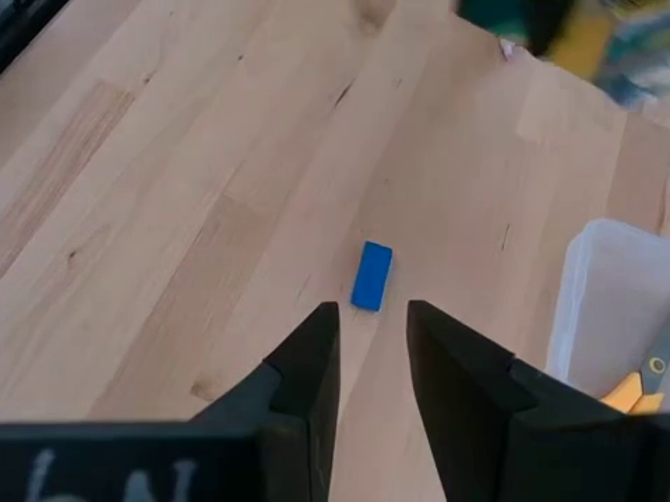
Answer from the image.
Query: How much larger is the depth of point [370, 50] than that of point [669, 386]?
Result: 6.7 cm.
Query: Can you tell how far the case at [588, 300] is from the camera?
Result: 33.8 cm.
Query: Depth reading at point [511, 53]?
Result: 41.5 cm.
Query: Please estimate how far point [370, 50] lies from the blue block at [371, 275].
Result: 20.6 cm.
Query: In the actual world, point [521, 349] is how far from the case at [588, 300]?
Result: 6.8 cm.
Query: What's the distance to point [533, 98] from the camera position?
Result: 40.2 cm.
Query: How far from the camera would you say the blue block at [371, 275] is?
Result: 32.0 cm.
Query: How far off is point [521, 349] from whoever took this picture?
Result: 32.4 cm.
